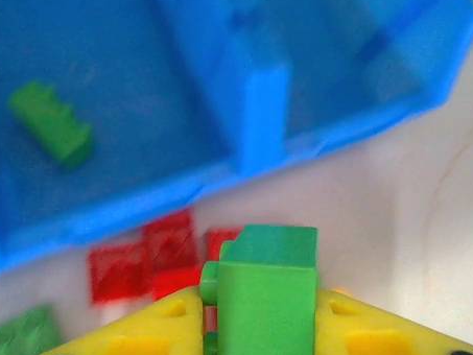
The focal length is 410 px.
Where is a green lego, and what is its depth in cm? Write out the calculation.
Pixel: (268, 311)
Opposite edges: (217, 317), (314, 317)
Size in pixels = 314 - 217 = 97 px
Actual size ~ 1.8 cm
Distance from the camera = focal length * actual size / size in pixels = 410 * 1.8 / 97 = 7.6 cm
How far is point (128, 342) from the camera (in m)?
0.07
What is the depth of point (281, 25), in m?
0.34
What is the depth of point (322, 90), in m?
0.33
